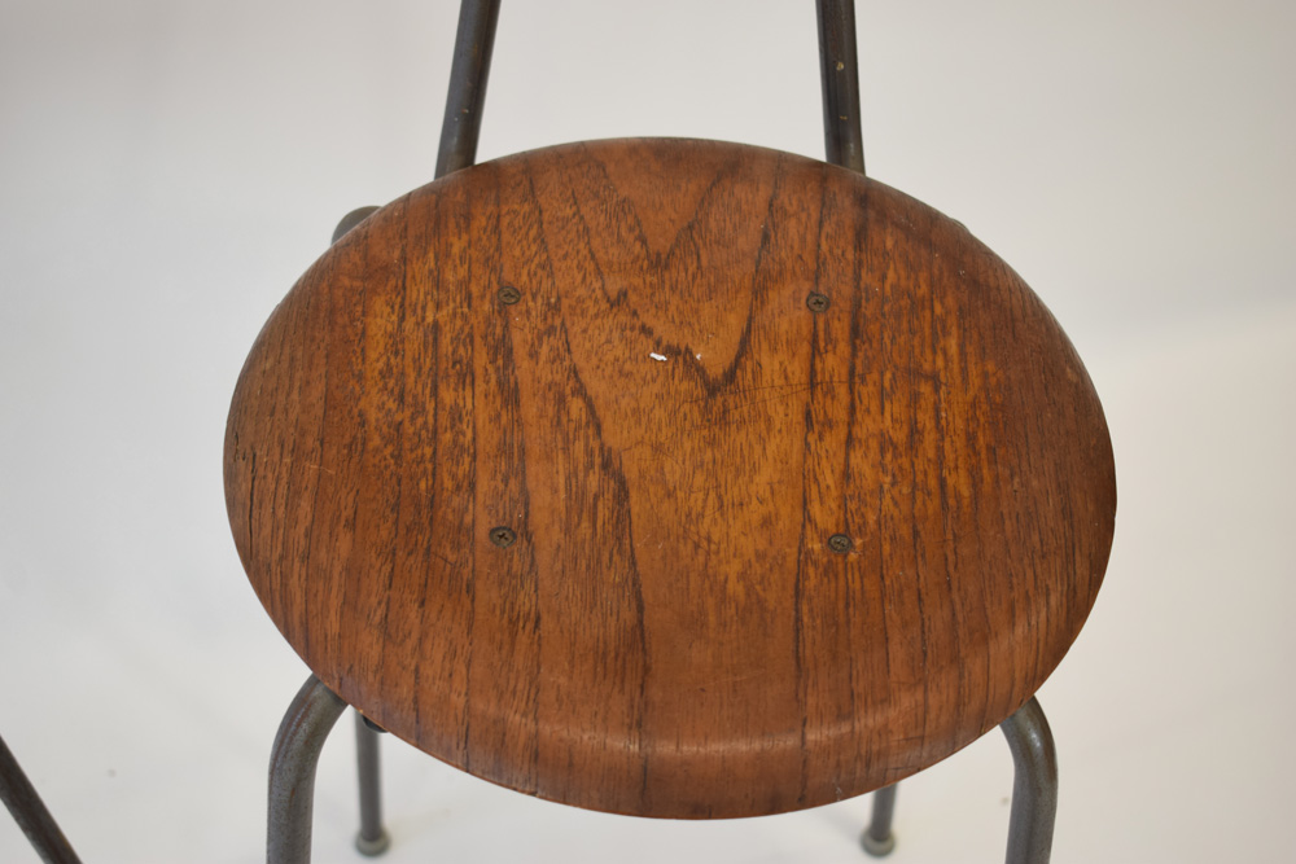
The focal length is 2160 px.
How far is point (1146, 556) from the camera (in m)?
1.505
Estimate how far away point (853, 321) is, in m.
0.959
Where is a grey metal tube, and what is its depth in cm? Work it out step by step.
Position in the image: (370, 790)
Edges: (358, 711), (373, 854)
Size in pixels = √((373 − 358)² + (854 − 711)²) = 144 px
Real size ≈ 8.6 cm
Distance from the camera = focal length × real size / size in pixels = 2160 × 8.6 / 144 = 129.0 cm
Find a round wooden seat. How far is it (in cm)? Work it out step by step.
Position in the image: (673, 477)
Edges: (226, 444), (1113, 516)
Size in pixels = √((1113 − 226)² + (516 − 444)²) = 890 px
Real size ≈ 37.4 cm
Distance from the camera = focal length × real size / size in pixels = 2160 × 37.4 / 890 = 90.8 cm
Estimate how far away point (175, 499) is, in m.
1.466
